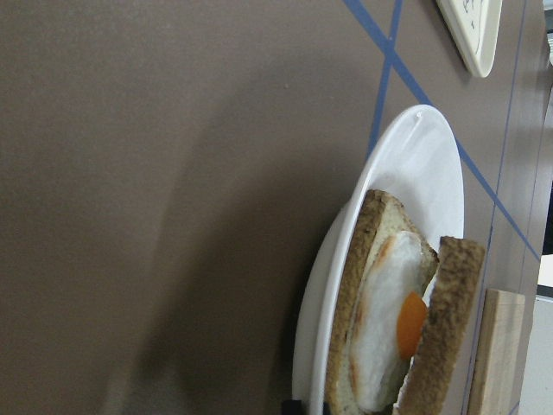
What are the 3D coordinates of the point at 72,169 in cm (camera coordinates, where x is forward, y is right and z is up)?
(10.4, -5.3, 1.0)

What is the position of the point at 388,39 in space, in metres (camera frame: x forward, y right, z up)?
(0.242, 0.067, 0.103)

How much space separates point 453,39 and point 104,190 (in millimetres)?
326

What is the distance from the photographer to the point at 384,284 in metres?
0.165

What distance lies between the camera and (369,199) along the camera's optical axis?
0.560ft

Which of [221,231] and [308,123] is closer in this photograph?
[221,231]

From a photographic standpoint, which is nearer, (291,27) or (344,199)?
(291,27)

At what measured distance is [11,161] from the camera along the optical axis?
9.3cm

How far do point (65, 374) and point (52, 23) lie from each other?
0.295 feet

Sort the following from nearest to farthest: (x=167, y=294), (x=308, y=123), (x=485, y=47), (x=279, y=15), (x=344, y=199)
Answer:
(x=167, y=294), (x=279, y=15), (x=308, y=123), (x=344, y=199), (x=485, y=47)

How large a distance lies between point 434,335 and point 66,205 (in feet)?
0.449

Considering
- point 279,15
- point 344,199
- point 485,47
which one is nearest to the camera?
point 279,15

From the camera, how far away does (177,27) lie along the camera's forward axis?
0.125 m

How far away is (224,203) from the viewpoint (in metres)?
0.147

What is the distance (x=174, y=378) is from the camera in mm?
137

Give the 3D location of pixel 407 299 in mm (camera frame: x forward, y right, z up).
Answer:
(168, 55, -38)

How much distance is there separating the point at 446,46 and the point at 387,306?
0.255 m

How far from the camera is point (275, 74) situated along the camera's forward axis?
6.42 inches

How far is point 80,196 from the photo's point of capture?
0.349 ft

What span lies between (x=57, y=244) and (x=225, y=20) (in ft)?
0.300

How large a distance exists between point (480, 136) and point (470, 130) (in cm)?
4.5

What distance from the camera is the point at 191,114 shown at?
132 millimetres

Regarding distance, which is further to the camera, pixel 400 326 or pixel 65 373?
pixel 400 326
